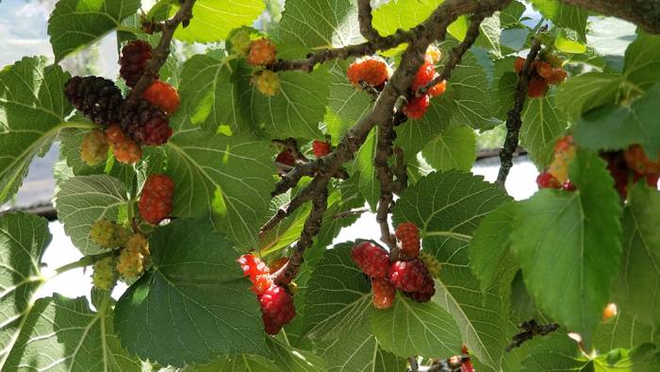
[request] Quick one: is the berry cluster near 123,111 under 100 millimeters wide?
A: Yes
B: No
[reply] A
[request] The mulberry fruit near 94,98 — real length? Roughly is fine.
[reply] 23 millimeters
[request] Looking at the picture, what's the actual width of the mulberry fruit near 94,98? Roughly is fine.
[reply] 16 millimeters
